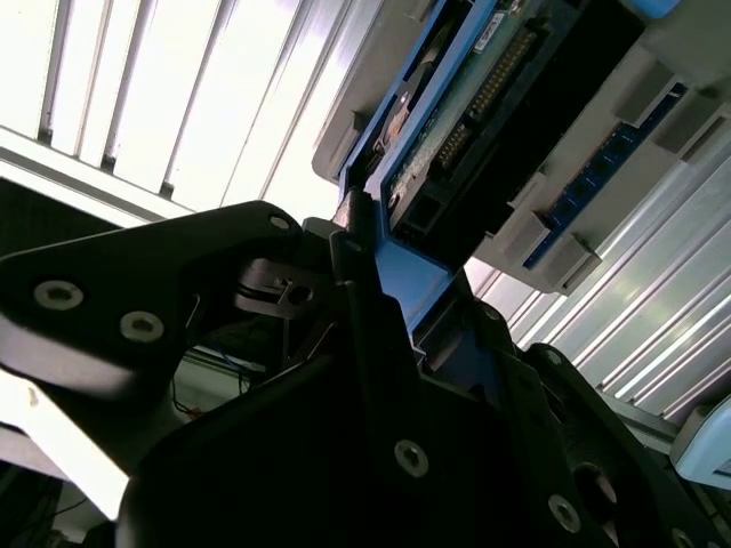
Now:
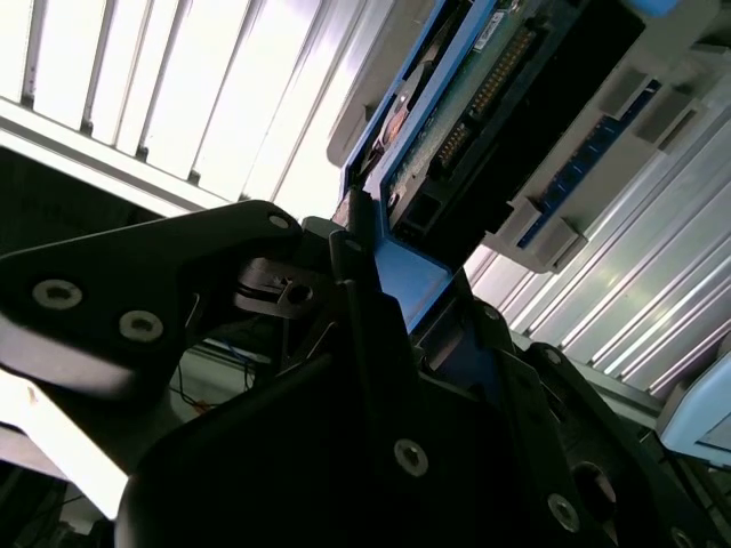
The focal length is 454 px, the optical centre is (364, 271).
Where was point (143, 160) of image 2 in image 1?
[109, 171]
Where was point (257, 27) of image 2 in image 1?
[232, 24]
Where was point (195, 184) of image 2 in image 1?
[168, 197]
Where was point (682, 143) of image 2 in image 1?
[706, 151]
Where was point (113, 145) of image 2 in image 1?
[75, 155]
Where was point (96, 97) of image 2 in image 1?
[55, 101]
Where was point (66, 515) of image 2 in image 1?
[59, 524]
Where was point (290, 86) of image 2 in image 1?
[271, 89]
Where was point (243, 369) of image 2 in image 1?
[238, 376]
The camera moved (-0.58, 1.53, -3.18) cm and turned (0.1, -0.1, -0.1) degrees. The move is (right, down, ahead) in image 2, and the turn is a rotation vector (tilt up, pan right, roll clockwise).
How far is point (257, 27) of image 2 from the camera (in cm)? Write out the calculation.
Match in image 1: (232, 24)
Lens distortion: small
With the camera's turn undone = (232, 24) rotated by (-0.1, 0.1, 0.1) degrees = (233, 25)
Shift in x = 233 - 257 = -24 px
Pixels from centre = 233 - 364 = -131 px
Depth = (focal length * move right - pixels from centre * move ahead) / shift = (454 * (-0.58) - (-131) * (-3.18)) / (-24) = (-263.32 - 416.58) / (-24) = -679.9 / (-24) = 28.3 cm
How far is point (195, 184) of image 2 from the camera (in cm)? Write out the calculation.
Match in image 1: (168, 197)
Lens distortion: small
With the camera's turn undone = (168, 197) rotated by (-0.1, 0.1, 0.1) degrees = (169, 198)
Shift in x = 169 - 195 = -26 px
Pixels from centre = 169 - 364 = -195 px
Depth = (focal length * move right - pixels from centre * move ahead) / shift = (454 * (-0.58) - (-195) * (-3.18)) / (-26) = (-263.32 - 620.1) / (-26) = -883.42 / (-26) = 34.0 cm
